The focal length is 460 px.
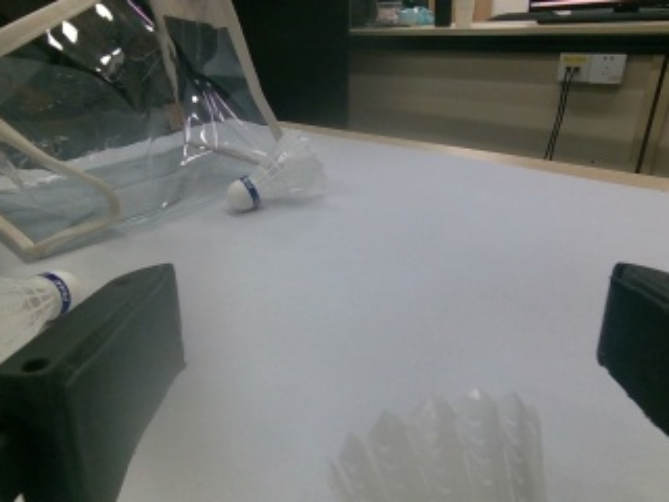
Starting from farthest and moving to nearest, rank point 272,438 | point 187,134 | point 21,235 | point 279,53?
point 279,53 → point 187,134 → point 21,235 → point 272,438

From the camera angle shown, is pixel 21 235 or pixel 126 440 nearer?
pixel 126 440

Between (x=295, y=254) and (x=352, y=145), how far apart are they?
27.2 cm

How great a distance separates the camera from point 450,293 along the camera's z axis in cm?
25.5

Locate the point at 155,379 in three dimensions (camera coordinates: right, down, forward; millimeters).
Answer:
(-28, 20, 72)

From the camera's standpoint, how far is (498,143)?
1636 millimetres

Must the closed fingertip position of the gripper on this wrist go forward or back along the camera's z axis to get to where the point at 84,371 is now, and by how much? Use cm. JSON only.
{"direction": "back", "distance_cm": 5.9}

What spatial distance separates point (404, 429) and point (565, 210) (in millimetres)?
252

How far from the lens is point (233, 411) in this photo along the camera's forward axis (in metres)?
0.19

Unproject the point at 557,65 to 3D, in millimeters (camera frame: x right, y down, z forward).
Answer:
(707, -588, 1411)

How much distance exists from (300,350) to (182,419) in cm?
6.0

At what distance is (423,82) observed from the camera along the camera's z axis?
1752 millimetres

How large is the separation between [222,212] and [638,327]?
1.127 ft

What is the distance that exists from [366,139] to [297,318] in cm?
37.6

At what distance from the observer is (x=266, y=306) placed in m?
0.26

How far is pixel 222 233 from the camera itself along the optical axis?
347 millimetres

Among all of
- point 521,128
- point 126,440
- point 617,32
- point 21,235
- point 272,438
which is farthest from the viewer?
point 521,128

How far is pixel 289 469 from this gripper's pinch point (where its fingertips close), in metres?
0.09

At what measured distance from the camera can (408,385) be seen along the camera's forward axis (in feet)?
0.64

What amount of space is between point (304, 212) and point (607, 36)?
4.493 feet

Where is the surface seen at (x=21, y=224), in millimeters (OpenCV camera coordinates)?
(-255, -21, 377)

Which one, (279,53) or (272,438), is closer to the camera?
(272,438)

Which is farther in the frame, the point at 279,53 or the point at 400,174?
the point at 279,53

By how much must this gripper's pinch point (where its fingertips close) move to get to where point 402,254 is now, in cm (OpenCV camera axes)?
(3.3, -0.4, 18.8)

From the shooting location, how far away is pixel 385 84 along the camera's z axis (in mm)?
1867

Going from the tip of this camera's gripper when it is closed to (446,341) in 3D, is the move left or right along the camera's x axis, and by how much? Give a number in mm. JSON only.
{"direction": "right", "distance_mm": 42}

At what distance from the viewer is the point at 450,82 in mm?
1673
